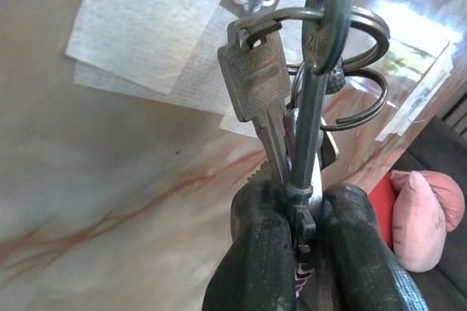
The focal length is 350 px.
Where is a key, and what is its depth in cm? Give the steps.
Position in the image: (253, 70)
Edge pixels: (247, 42), (283, 183)
Size in pixels = √((283 - 247)² + (183 - 42)²) = 146 px
True size ≈ 3.6 cm
Distance = focal length · true size / size in pixels = 350 · 3.6 / 146 = 8.6 cm
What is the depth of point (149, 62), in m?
0.098
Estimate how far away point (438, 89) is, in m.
0.387
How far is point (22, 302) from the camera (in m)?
0.126
